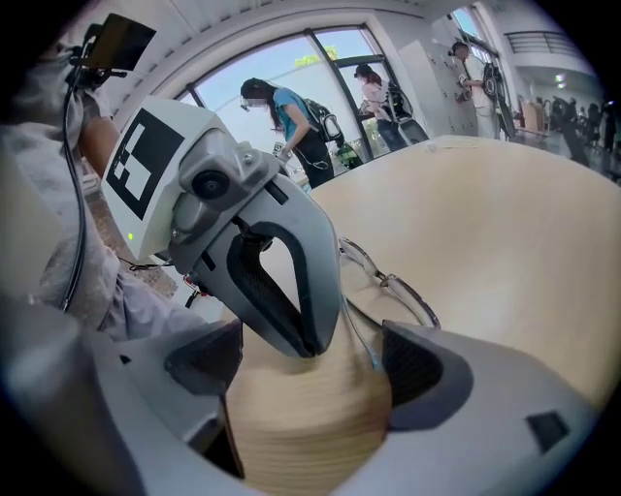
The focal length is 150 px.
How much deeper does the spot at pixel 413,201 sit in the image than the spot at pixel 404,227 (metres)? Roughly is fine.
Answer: 0.03 m
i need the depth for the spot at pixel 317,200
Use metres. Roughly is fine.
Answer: 0.42 m
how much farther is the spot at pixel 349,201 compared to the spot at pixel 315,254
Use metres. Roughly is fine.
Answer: 0.21 m
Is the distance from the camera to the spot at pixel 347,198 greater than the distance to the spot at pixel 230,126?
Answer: no
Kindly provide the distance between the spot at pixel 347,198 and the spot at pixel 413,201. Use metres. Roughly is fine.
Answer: 0.15 m
